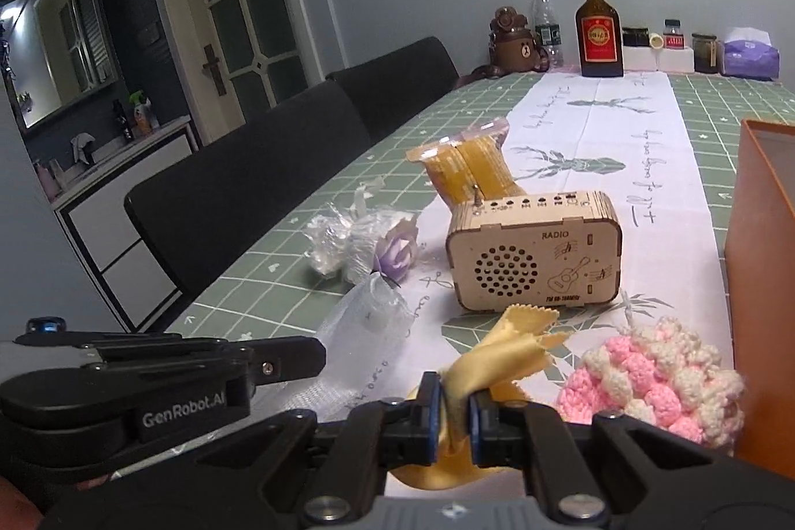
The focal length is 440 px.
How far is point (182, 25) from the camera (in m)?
1.365
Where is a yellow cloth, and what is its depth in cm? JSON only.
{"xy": [509, 353], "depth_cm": 12.7}
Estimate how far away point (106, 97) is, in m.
1.518
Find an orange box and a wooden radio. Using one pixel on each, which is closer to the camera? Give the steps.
Orange box: at (775, 306), depth ≈ 16.6 cm
Wooden radio: at (535, 257), depth ≈ 28.1 cm
Depths: 16.6 < 28.1
Closer: orange box
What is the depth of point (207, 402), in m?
0.109
